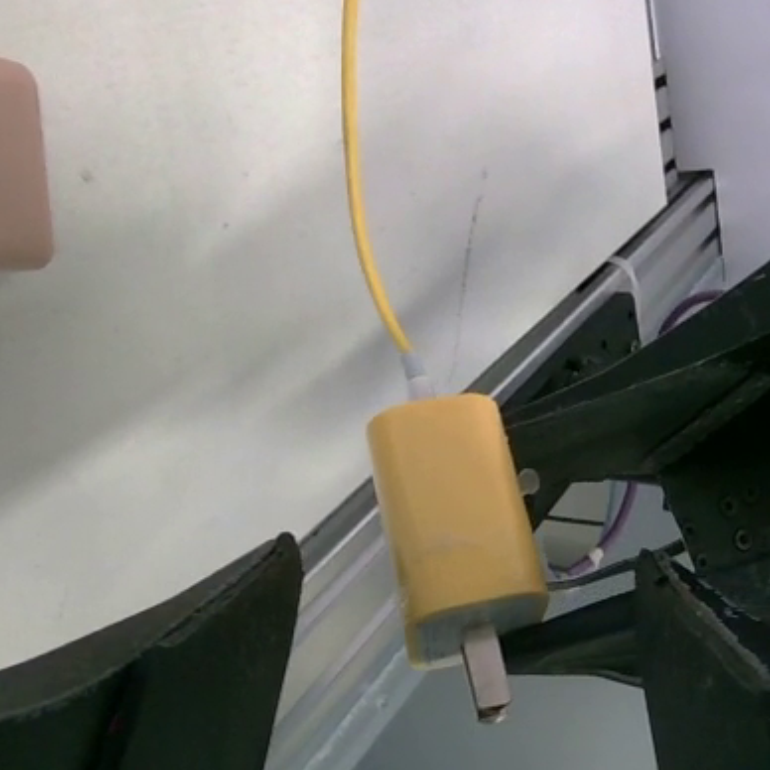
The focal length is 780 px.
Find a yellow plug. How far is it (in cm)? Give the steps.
Position in the image: (449, 499)
Edge pixels: (433, 397), (497, 720)
Apparent span = sqrt((497 - 433)^2 + (720 - 397)^2) = 329 px
True span: about 6.2 cm
Depth = focal length * true span / apparent span = 780 * 6.2 / 329 = 14.7 cm
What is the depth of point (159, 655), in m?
0.089
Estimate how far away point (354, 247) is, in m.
0.293
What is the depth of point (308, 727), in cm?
30.0
